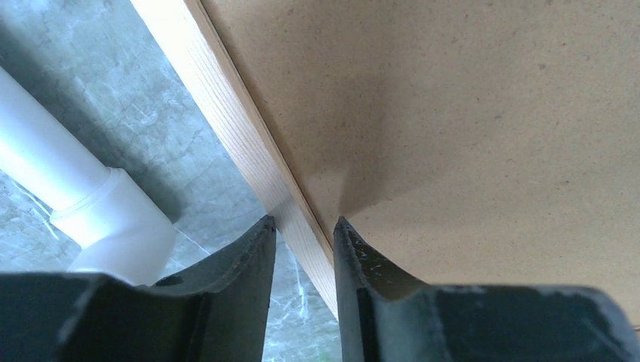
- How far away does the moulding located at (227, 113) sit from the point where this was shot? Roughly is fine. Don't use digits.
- twelve centimetres
